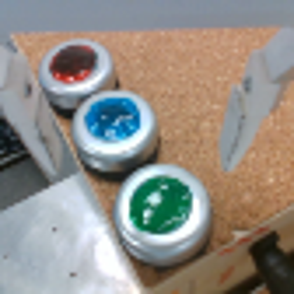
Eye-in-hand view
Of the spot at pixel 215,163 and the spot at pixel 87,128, the spot at pixel 215,163 is lower.
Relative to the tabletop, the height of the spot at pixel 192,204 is 3.7cm.
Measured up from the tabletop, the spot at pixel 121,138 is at 4.0cm.
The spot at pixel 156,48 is 0.0cm above the tabletop.
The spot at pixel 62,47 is 3.7cm above the tabletop.
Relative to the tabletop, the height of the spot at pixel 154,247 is 3.3cm.
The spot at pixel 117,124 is 4.3cm above the tabletop.
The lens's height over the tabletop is 26.4cm.
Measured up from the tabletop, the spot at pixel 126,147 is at 3.8cm.
